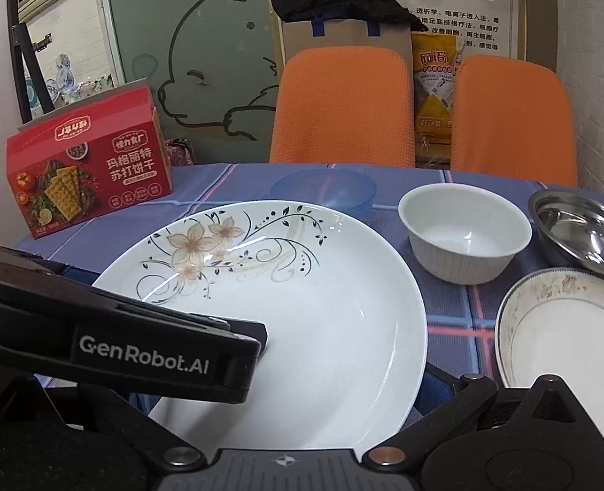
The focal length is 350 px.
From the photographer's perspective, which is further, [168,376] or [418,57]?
[418,57]

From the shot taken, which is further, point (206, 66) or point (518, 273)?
point (206, 66)

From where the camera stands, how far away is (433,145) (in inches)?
42.57

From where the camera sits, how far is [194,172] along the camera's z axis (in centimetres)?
50.8

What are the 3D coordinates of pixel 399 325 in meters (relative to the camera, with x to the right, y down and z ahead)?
(0.038, 0.031, 0.130)

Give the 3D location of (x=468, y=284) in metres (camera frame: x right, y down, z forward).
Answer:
(0.131, 0.028, 0.252)

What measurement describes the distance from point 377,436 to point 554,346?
184 millimetres

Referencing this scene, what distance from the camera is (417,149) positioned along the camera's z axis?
103.1cm

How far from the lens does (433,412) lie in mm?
69

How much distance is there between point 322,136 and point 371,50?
257 mm

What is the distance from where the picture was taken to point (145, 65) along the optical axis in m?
1.384

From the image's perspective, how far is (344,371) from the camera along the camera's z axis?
5.36 inches

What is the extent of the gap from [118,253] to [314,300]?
27.4cm

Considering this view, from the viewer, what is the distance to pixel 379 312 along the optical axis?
0.471 ft

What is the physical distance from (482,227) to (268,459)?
0.303 m

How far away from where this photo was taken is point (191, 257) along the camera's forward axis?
0.632 feet

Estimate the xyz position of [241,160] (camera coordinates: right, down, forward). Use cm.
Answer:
(-27.5, -39.5, 157.4)

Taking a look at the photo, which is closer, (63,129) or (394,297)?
(394,297)

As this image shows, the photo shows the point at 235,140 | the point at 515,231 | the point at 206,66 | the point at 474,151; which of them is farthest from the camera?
the point at 235,140

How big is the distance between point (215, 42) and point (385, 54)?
868 mm

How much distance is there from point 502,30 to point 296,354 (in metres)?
1.368

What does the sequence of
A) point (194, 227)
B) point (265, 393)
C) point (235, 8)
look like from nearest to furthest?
1. point (265, 393)
2. point (194, 227)
3. point (235, 8)

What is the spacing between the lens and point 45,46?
137.7 centimetres
